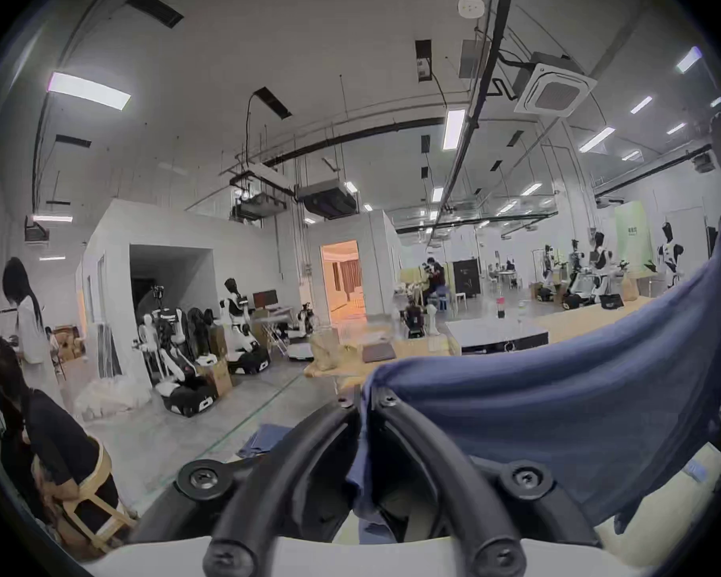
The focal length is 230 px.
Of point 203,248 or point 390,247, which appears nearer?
point 203,248

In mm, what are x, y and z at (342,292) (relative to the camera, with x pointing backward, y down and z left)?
(-6753, 108, 541)

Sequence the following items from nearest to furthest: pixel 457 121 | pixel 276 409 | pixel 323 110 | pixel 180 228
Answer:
pixel 276 409, pixel 457 121, pixel 180 228, pixel 323 110

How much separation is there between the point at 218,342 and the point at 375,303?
4120mm

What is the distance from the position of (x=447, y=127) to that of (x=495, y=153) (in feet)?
18.093

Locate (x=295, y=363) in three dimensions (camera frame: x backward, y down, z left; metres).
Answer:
(-3.628, 1.275, 1.100)

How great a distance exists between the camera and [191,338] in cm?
353.3

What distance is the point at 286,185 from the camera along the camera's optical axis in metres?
4.186

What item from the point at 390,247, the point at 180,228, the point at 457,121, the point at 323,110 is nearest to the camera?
the point at 457,121

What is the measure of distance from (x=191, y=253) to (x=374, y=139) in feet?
18.486

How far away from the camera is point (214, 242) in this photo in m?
4.170

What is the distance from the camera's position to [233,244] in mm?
4716

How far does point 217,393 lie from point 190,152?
232.95 inches

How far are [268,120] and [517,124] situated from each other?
6.837 meters

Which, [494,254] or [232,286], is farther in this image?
[494,254]

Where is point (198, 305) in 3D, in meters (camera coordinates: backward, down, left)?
(-4.203, 0.378, 3.611)

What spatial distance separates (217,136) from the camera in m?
4.000

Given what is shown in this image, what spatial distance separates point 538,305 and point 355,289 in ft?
17.008

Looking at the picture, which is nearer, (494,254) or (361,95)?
(361,95)

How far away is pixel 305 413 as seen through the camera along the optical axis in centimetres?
198.8

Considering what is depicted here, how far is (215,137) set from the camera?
13.210 ft

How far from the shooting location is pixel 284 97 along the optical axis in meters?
3.453

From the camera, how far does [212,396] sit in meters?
2.157
